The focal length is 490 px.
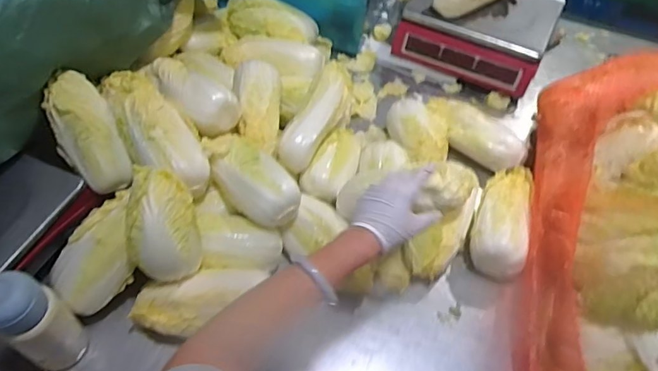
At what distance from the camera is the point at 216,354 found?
1.502 feet

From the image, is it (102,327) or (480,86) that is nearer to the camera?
(102,327)

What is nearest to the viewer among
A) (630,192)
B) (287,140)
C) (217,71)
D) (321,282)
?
(321,282)

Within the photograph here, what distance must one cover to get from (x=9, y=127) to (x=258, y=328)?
510 millimetres

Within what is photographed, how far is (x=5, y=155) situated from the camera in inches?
28.42

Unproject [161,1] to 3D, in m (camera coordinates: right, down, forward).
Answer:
(-0.298, -0.327, 0.866)

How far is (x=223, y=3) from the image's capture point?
105.7cm

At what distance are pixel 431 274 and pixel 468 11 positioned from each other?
54.5cm

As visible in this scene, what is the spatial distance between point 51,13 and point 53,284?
384 mm

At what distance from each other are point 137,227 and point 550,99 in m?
0.706

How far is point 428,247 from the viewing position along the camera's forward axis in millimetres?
754

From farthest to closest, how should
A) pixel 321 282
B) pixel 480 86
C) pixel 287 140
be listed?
pixel 480 86, pixel 287 140, pixel 321 282

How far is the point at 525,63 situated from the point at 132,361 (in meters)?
0.881

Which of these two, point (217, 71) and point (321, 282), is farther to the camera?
point (217, 71)

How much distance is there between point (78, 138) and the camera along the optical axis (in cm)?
72.9

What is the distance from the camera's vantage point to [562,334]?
25.34 inches

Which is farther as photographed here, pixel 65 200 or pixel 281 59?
pixel 281 59

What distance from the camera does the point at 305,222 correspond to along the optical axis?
30.09 inches

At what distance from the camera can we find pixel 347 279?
73.6 cm

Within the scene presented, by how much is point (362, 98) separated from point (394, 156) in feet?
0.743

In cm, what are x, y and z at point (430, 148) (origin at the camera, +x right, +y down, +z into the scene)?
(17.4, -6.4, 85.6)

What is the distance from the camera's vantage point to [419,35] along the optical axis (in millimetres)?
1050

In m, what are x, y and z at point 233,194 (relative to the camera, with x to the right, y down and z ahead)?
(-0.144, 0.014, 0.729)
